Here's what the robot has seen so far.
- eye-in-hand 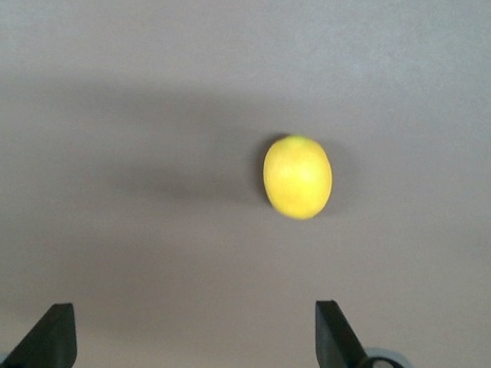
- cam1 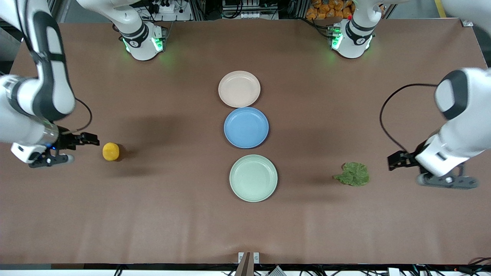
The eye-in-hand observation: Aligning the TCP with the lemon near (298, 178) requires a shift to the right.
